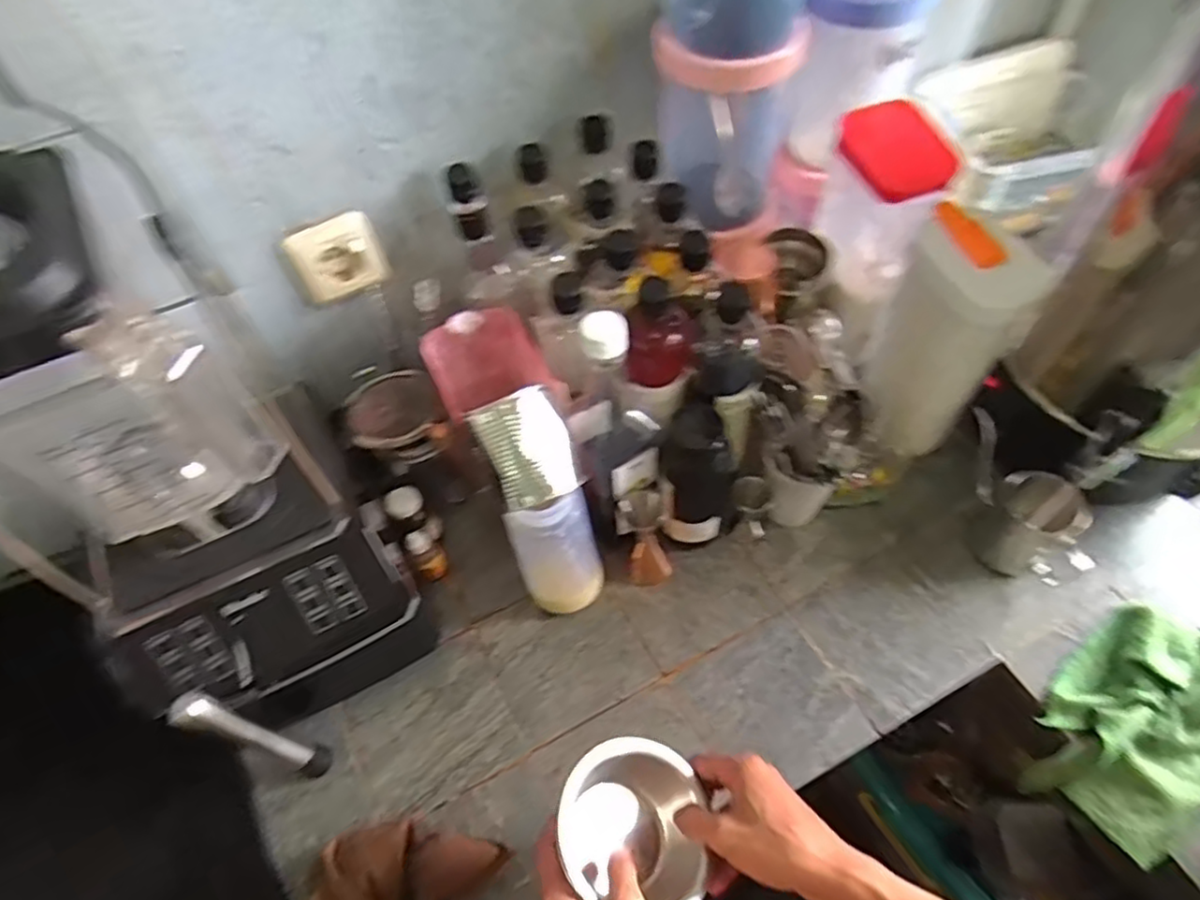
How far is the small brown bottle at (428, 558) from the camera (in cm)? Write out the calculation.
Edge pixels: (414, 530), (439, 580)
Real size ≈ 5.9 cm
Apparent size = √((439 − 414)² + (580 − 530)²) = 56 px
Focal length ≈ 670 px
Distance from the camera = focal length × real size / apparent size = 670 × 5.9 / 56 = 70.6 cm
